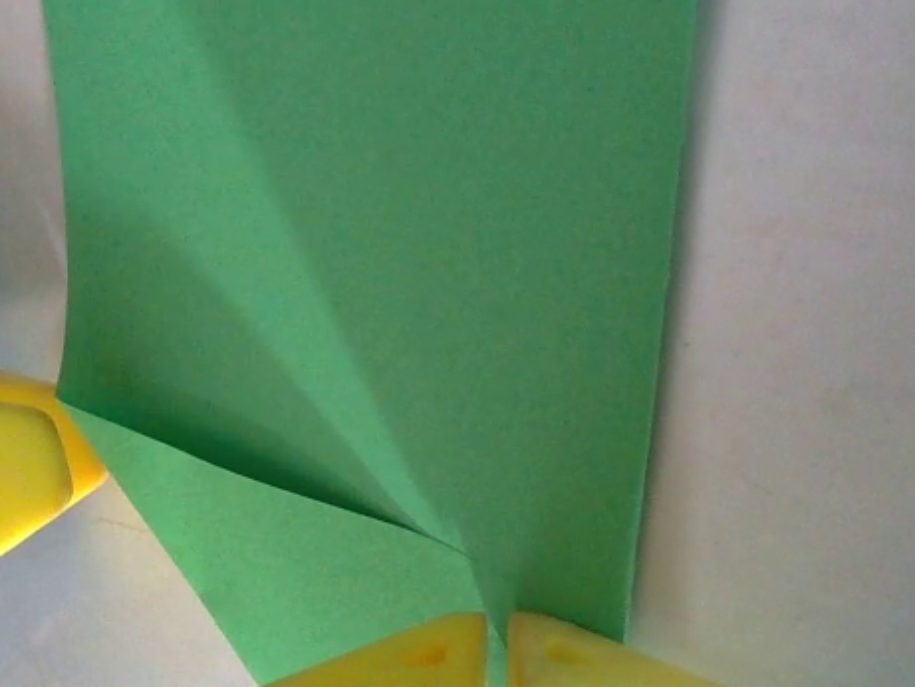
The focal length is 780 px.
| hand lateral shift for the green paper near (370, 132) | Left 1.4 cm. |
| vertical aim offset for the green paper near (370, 132), gripper frame | Up 5.8 cm. |
